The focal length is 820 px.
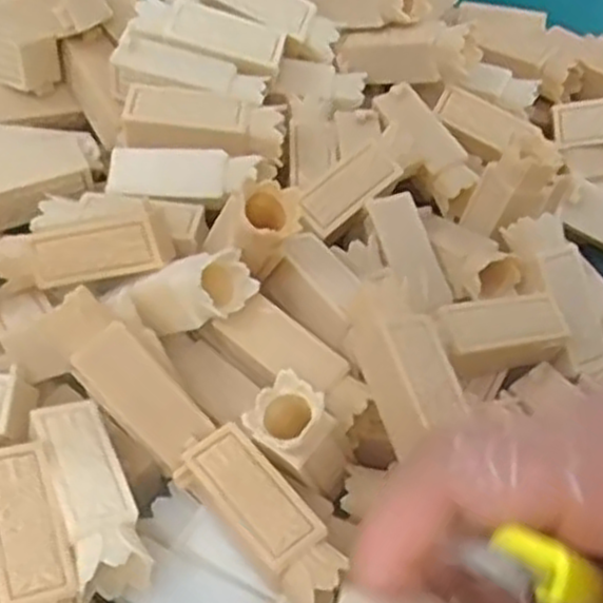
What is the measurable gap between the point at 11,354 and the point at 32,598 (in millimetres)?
85

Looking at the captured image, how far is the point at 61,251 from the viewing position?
11.82 inches

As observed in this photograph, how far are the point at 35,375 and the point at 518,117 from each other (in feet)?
0.752

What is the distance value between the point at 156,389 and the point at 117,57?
15.4 centimetres

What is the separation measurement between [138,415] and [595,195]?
19.8 cm

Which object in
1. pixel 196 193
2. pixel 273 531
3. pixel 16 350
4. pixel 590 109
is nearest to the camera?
pixel 273 531

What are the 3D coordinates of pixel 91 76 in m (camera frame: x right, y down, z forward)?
(-0.086, -0.092, 0.359)

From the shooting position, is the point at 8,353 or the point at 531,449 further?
the point at 8,353

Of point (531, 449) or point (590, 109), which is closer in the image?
point (531, 449)

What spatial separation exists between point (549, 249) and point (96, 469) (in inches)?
6.95

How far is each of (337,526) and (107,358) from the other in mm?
89

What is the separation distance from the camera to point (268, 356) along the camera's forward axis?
0.910 ft

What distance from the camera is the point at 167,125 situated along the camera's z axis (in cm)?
33.1

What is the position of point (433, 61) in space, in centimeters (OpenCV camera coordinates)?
(5.8, -10.3, 35.9)

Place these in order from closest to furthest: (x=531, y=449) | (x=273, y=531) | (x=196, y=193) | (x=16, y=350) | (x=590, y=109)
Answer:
(x=531, y=449)
(x=273, y=531)
(x=16, y=350)
(x=196, y=193)
(x=590, y=109)

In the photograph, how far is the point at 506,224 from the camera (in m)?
0.316

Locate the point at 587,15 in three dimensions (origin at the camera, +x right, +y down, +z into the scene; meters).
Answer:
(0.184, -0.183, 0.523)

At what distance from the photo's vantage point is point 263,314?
0.285 m

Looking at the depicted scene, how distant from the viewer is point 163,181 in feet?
1.096

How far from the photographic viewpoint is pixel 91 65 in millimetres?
361

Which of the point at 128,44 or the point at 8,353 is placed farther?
the point at 128,44

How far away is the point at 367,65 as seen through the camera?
0.373 m

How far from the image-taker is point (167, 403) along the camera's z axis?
25.9cm
